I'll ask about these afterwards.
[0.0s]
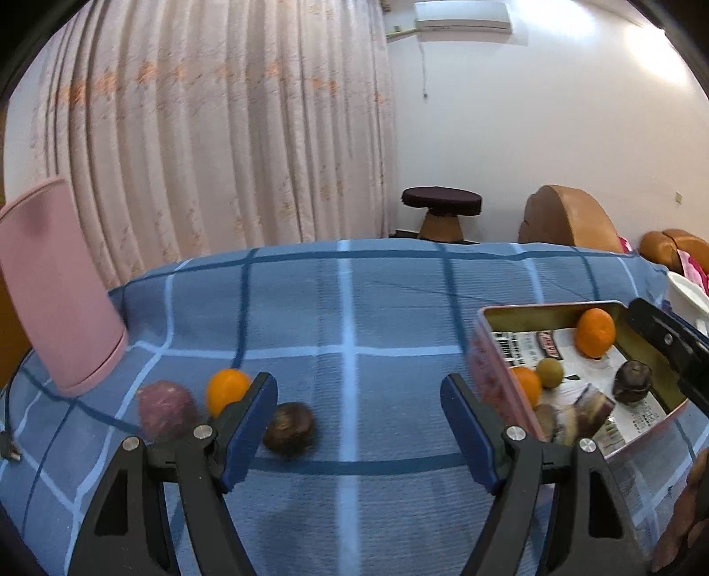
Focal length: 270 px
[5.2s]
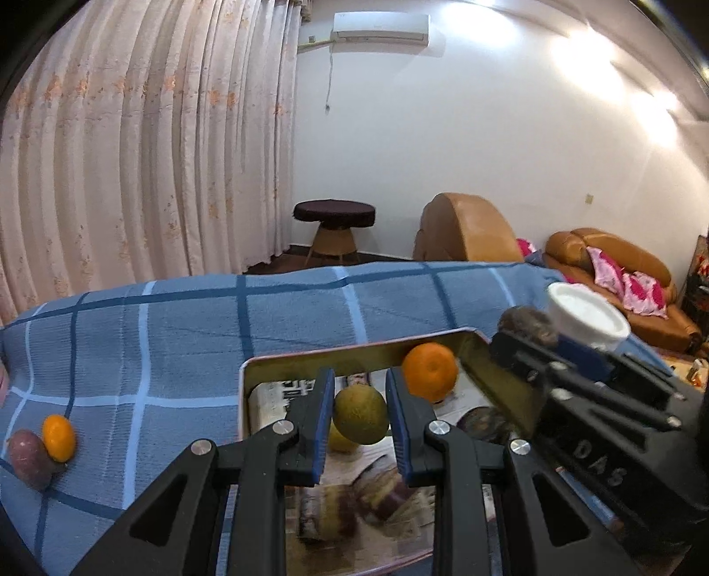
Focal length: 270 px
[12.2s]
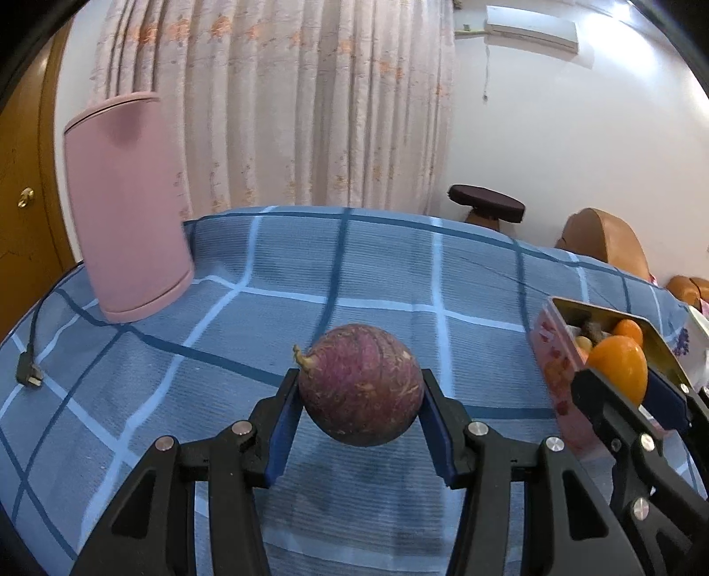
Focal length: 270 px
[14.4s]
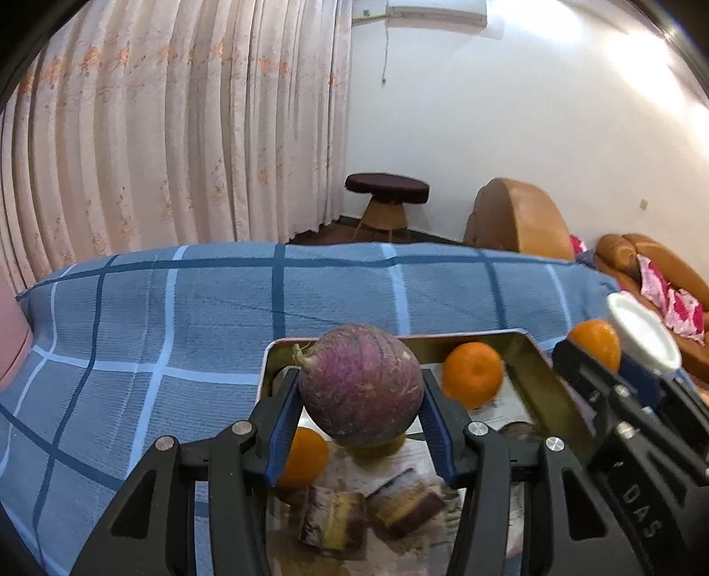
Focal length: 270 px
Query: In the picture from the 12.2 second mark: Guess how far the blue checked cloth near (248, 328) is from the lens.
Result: 22.2 centimeters
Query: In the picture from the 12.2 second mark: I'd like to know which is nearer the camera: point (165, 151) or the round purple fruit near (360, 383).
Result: the round purple fruit near (360, 383)
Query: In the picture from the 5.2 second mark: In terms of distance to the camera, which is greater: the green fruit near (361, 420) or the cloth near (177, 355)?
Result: the cloth
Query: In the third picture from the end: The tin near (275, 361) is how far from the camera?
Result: 18.5 centimeters
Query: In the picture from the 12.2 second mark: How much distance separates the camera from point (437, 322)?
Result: 23.8 centimeters
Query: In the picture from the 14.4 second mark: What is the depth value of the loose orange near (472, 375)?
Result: 16.7 centimeters
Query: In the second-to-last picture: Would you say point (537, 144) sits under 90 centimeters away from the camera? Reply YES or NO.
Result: NO
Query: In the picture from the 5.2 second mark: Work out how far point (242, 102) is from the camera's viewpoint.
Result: 127.3 centimeters
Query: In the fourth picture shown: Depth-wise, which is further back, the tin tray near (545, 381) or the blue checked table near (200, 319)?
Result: the blue checked table
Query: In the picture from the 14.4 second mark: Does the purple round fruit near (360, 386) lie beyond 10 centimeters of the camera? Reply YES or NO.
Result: NO
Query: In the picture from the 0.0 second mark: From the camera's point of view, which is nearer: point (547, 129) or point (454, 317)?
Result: point (454, 317)
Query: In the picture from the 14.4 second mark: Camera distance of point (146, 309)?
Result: 20.0 centimeters
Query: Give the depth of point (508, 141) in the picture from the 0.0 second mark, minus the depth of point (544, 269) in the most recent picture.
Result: 143.4 centimeters
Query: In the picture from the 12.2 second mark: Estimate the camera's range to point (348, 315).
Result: 24.8 centimeters
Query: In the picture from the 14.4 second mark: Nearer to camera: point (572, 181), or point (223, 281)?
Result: point (223, 281)
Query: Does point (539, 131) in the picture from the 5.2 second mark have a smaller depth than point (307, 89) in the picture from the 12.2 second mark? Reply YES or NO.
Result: NO
